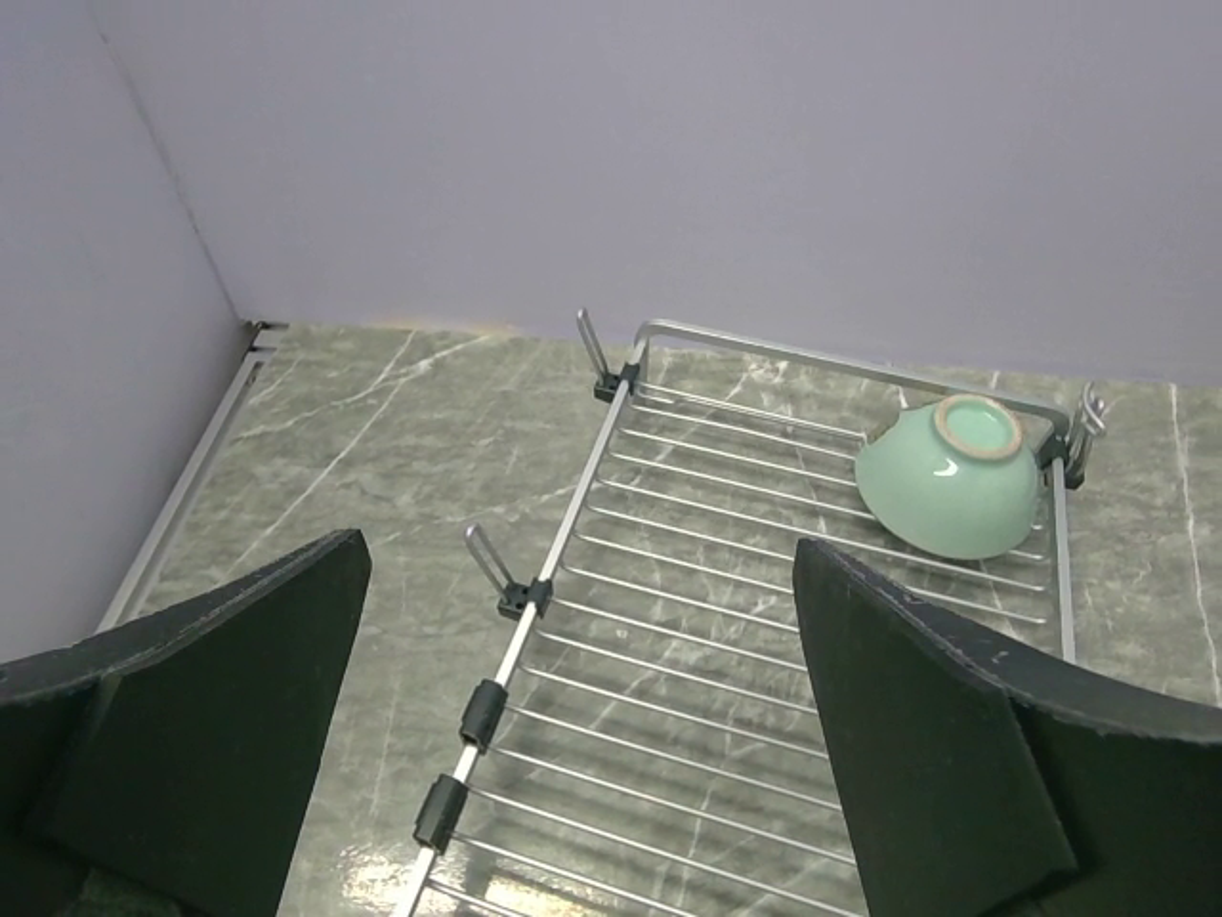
Width across the pale green bowl, please.
around 10.2 centimetres
Give the depth of the dish rack relative to the camera.
around 43.4 centimetres
For this image, determine the depth of the pale green bowl.
around 45.4 centimetres
